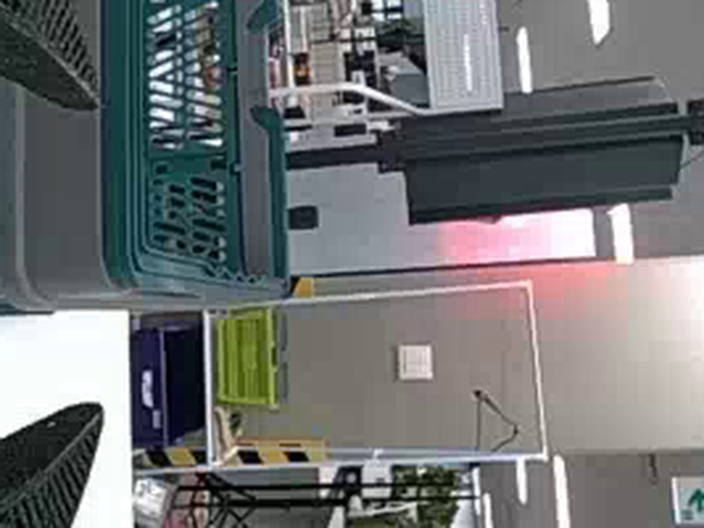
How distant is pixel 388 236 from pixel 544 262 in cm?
68.2

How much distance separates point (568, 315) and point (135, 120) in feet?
7.015

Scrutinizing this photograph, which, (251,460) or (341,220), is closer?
(251,460)

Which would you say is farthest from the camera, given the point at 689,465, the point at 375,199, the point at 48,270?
the point at 689,465

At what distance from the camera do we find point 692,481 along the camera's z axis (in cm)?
293.9

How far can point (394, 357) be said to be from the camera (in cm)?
220.4

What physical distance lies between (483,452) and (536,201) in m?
0.887

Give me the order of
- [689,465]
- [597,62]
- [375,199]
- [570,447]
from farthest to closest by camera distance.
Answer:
[597,62], [689,465], [375,199], [570,447]

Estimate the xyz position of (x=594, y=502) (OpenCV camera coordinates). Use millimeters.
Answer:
(1464, 1446, 3532)

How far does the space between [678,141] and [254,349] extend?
1394 mm

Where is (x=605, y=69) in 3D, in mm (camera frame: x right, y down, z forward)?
(1777, -1367, 4056)

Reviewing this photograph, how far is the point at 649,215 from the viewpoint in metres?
3.183

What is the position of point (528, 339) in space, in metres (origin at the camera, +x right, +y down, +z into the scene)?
(0.654, 0.279, 2.161)

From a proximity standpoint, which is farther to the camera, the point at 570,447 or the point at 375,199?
the point at 375,199

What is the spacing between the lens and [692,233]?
3.011 meters

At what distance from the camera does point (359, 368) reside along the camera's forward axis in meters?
2.213

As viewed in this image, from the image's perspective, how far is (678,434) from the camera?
81.86 inches

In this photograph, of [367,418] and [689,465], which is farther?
[689,465]

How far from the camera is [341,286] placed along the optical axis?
7.454ft

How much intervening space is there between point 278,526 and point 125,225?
11.751 feet

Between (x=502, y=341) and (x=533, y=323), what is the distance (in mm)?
136

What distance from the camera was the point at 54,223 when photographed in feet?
0.746

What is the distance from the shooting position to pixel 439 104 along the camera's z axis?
5.162 ft
